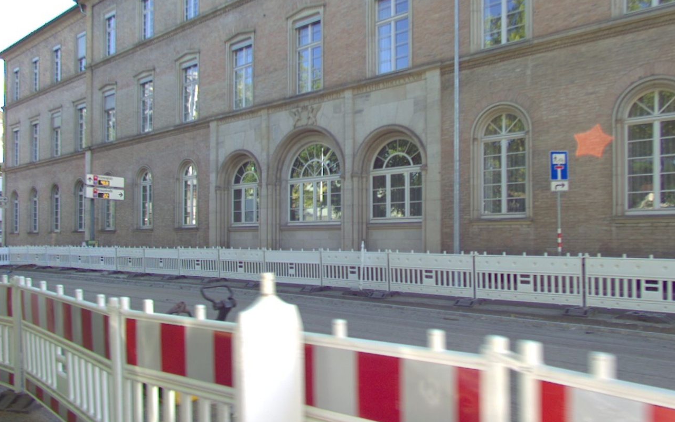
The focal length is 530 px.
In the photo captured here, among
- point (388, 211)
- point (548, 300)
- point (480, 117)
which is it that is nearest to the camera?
point (548, 300)

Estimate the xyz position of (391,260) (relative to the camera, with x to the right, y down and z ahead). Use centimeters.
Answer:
(128, 117, 1273)

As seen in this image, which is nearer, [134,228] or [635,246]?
[635,246]

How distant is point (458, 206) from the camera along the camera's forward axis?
44.9ft

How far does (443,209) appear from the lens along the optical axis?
46.8 feet

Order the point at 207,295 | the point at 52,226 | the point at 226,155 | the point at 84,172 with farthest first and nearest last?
1. the point at 52,226
2. the point at 84,172
3. the point at 226,155
4. the point at 207,295

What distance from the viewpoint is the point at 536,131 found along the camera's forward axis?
12.9 m

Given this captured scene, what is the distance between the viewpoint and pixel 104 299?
1335 cm

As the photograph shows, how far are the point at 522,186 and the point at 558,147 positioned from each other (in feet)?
5.48

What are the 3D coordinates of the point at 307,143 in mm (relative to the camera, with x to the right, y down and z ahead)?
(-1039, -2215, 17857)

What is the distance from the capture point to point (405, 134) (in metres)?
15.3

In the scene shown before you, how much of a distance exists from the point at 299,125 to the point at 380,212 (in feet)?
13.1

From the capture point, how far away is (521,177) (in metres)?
13.7

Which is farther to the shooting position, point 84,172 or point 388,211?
point 84,172

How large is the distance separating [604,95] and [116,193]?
64.8 ft

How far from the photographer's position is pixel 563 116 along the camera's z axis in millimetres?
12542

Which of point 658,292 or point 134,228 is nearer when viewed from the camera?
point 658,292

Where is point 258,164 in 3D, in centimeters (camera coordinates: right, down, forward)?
(-283, -161, 1872)

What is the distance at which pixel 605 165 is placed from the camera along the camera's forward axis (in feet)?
39.3

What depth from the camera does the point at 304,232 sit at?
1775cm

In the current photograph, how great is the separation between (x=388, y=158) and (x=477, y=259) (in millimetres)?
5380

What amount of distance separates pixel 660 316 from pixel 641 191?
3.57 m

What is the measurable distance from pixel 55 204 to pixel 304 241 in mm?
19993
